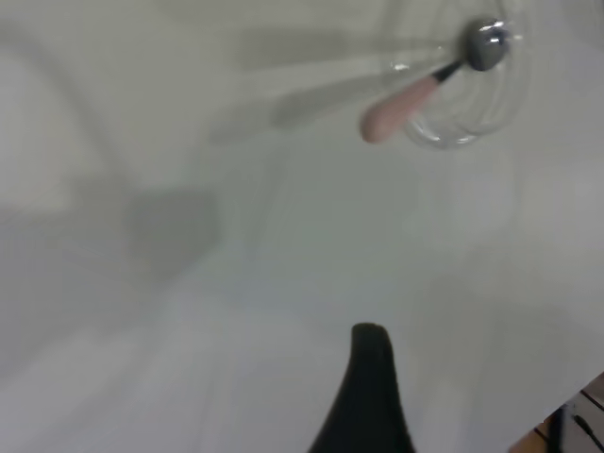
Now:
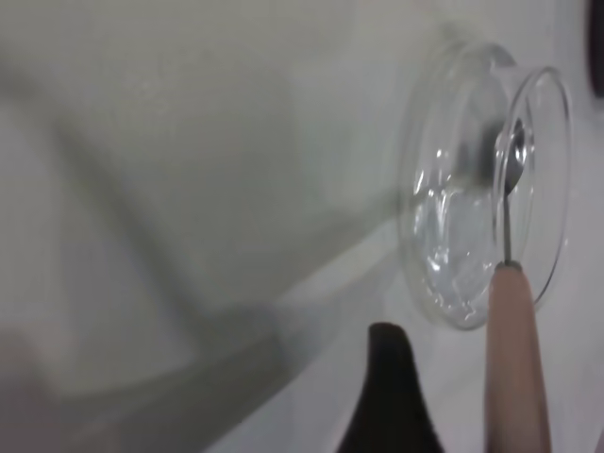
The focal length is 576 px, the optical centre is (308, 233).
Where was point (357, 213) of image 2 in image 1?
[351, 51]
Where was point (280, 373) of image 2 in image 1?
[291, 121]
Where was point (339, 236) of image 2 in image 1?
[337, 61]
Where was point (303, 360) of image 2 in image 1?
[306, 122]
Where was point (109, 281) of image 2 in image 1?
[207, 35]
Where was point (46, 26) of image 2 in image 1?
out of view
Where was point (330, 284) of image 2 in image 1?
[328, 87]
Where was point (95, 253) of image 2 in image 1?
[202, 20]
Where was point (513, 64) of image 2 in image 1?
out of view
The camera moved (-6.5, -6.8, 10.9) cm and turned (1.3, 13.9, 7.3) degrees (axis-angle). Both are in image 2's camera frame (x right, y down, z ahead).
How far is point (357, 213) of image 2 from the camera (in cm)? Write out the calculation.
In image 1: (351, 51)
Lens distortion: small
With the camera's turn undone = (351, 51) rotated by (-1.3, -13.9, -7.3) degrees = (188, 67)
Disparity in x = 188 - 357 = -169 px
Pixels from centre = 188 - 308 = -120 px
Depth = (focal length * move right - pixels from centre * move ahead) / disparity = (576 * (-6.5) - (-120) * 10.9) / (-169) = (-3744 - (-1308)) / (-169) = -2436 / (-169) = 14.4 cm
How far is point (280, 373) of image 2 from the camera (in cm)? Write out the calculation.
In image 1: (291, 121)
Lens distortion: small
With the camera's turn undone = (291, 121) rotated by (-1.3, -13.9, -7.3) degrees = (134, 143)
Disparity in y = 143 - 373 = -230 px
Pixels from centre = 143 - 233 = -90 px
Depth = (focal length * move down - pixels from centre * move ahead) / disparity = (576 * (-6.8) - (-90) * 10.9) / (-230) = (-3916.8 - (-981)) / (-230) = -2935.8 / (-230) = 12.8 cm
